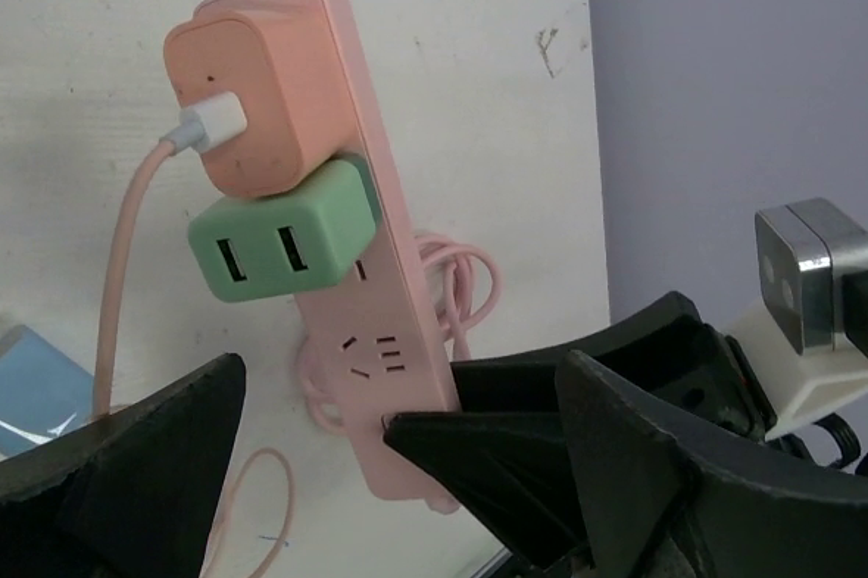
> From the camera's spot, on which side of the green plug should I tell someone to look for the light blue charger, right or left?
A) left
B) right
A) left
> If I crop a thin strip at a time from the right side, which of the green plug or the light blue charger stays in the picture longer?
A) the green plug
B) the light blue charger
B) the light blue charger
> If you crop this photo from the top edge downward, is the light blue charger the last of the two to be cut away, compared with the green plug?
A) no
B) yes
B) yes
